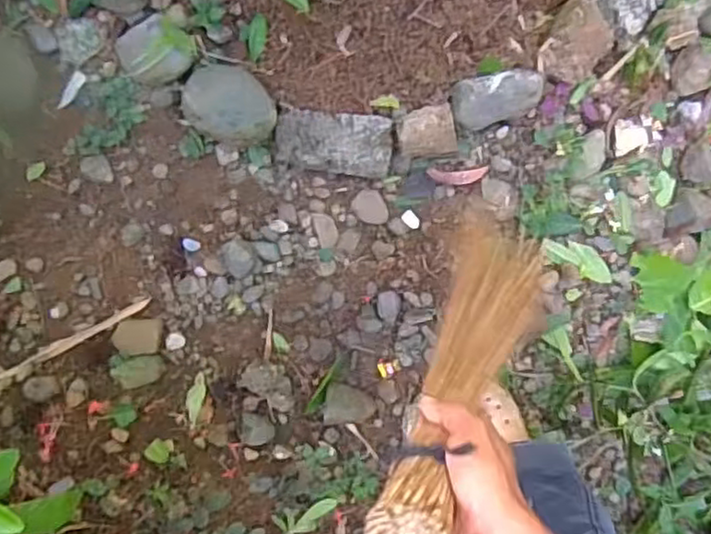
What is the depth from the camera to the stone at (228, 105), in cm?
93.5
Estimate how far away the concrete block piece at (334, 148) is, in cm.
98.4
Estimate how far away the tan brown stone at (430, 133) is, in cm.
98.0
